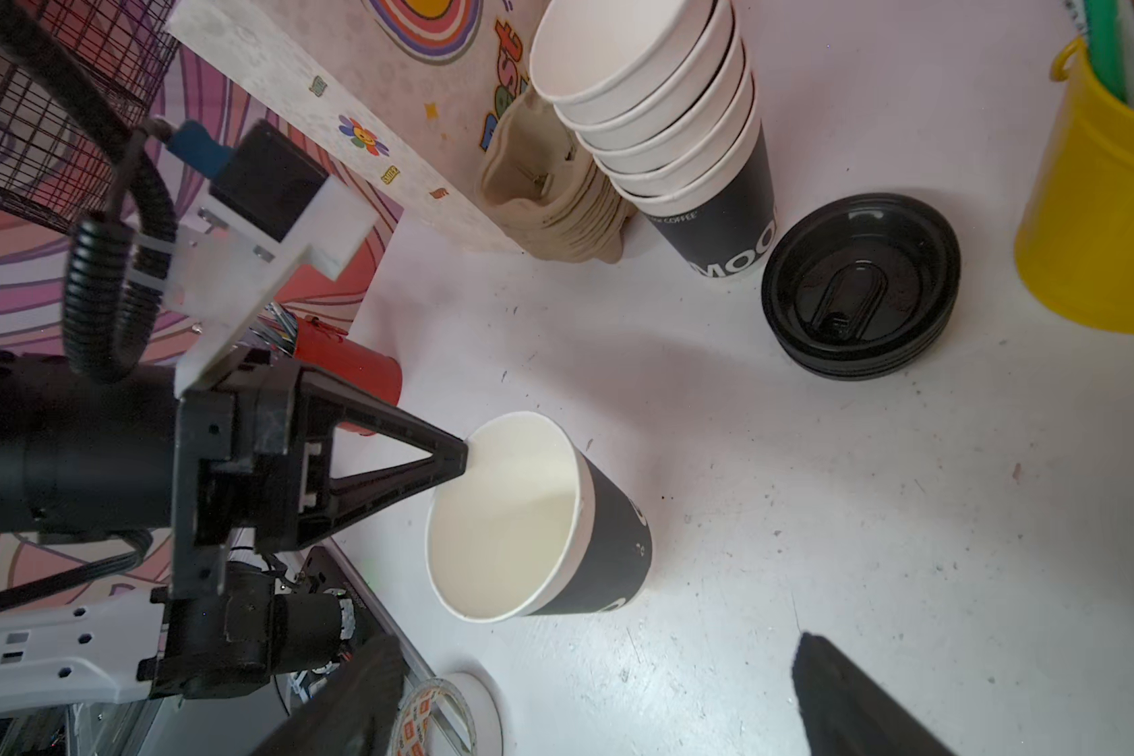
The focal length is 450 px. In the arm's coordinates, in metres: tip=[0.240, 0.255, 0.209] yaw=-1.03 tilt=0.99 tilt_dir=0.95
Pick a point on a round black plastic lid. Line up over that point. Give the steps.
Round black plastic lid: pixel (863, 268)
Spot straight below the gripper: (784, 632)
Offset right in the picture ≈ 0.076 m
Offset up in the picture ≈ 0.176 m
Picture right, in the arm's axes = (cos(yaw), sin(yaw)) = (cos(-1.03), sin(-1.03)) = (0.515, -0.857)
Picture up, in the arm's axes = (-sin(yaw), cos(yaw)) = (0.857, 0.515)
Move = offset right × picture right + offset up × picture up = 0.076 × (0.515, -0.857) + 0.176 × (0.857, 0.515) = (0.190, 0.026) m
Goal = tip + move = (0.240, 0.255) + (0.190, 0.026) = (0.430, 0.281) m
Distance to move = √(0.190² + 0.026²) = 0.192 m
Lined up already (within 0.02 m)? 0.192 ≥ 0.02, so no
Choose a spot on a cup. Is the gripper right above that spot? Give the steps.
Cup: pixel (503, 551)
Spot straight below the gripper: (784, 632)
Offset right in the picture ≈ -0.120 m
Offset up in the picture ≈ 0.036 m
Picture right, in the arm's axes = (cos(yaw), sin(yaw)) = (cos(-1.03), sin(-1.03)) = (0.515, -0.857)
Picture up, in the arm's axes = (-sin(yaw), cos(yaw)) = (0.857, 0.515)
Move = offset right × picture right + offset up × picture up = -0.120 × (0.515, -0.857) + 0.036 × (0.857, 0.515) = (-0.031, 0.121) m
Goal = tip + move = (0.240, 0.255) + (-0.031, 0.121) = (0.209, 0.376) m
Distance to move = √((-0.031)² + 0.121²) = 0.125 m
Lined up (within 0.02 m)? 0.125 ≥ 0.02, so no
